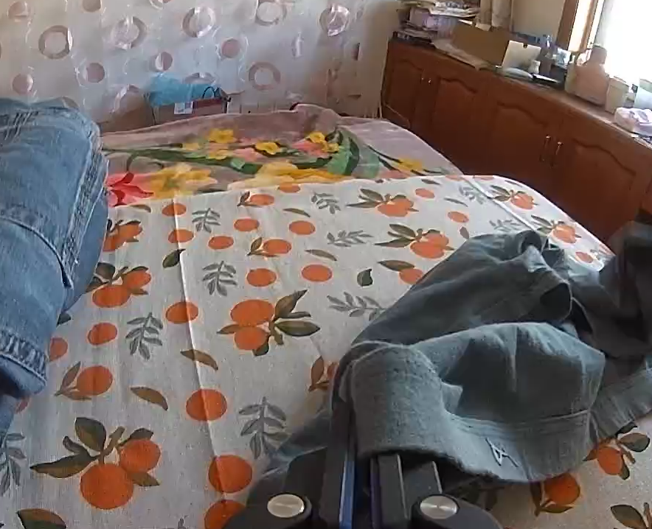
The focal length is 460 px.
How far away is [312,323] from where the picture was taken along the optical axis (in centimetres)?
27.8

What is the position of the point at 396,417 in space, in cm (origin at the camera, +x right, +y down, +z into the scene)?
(1.7, 3.7, 10.6)

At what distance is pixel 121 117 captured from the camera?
71.30 inches

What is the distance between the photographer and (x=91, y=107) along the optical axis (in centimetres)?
172.3

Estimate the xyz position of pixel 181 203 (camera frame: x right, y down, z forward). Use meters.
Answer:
(-0.126, -0.055, 0.385)

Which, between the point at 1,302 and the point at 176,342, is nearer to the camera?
the point at 1,302

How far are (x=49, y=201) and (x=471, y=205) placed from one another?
1.236ft

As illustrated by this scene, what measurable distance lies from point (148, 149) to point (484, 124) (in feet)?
4.154

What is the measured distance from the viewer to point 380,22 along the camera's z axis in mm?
2061

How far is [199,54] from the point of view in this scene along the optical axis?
1.829 meters

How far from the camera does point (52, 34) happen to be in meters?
1.474

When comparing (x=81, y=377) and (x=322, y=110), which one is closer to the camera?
(x=81, y=377)

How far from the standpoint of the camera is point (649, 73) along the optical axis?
4.617 feet

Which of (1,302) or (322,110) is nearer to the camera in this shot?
(1,302)

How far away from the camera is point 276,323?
27.5 cm

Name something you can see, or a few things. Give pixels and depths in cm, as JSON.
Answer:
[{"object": "orange-print bed sheet", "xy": [226, 292], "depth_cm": 29.4}, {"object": "wooden sideboard", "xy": [536, 129], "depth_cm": 148.5}]

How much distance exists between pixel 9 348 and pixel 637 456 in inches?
12.67

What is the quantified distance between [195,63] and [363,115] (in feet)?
2.965
